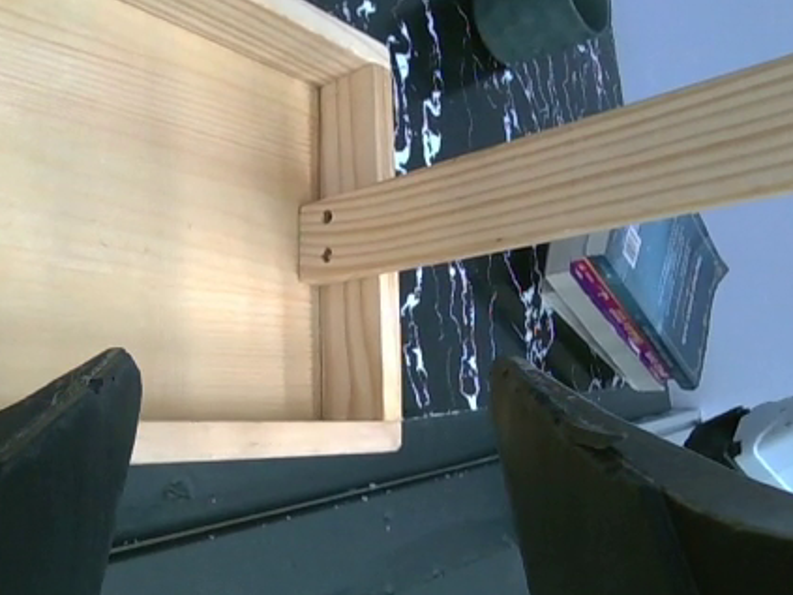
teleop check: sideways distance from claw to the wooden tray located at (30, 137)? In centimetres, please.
13 centimetres left.
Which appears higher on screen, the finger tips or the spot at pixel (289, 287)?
The spot at pixel (289, 287).
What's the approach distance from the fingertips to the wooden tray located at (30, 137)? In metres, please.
0.17 metres.
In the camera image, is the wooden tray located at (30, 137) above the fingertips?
Yes.
